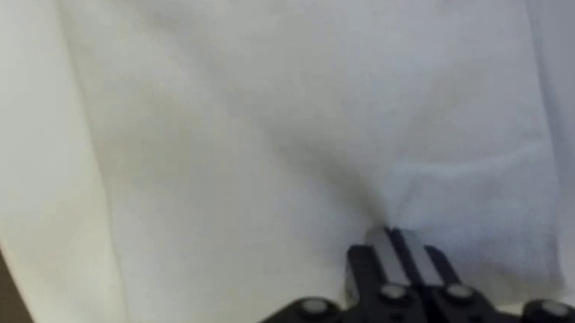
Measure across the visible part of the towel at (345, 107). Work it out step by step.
True span ≈ 14.7 cm
Edge pixels: (94, 143), (538, 81)
Apparent span = √((538 - 94)² + (143 - 81)²) = 448 px
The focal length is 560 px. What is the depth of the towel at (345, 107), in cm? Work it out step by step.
Depth = focal length · true span / apparent span = 560 · 14.7 / 448 = 18.4 cm
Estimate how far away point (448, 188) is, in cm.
17.4
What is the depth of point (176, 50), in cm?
18.1
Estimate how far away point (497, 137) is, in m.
0.174
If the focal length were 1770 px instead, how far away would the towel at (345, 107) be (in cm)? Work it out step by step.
Depth = focal length · true span / apparent span = 1770 · 14.7 / 448 = 58.1 cm
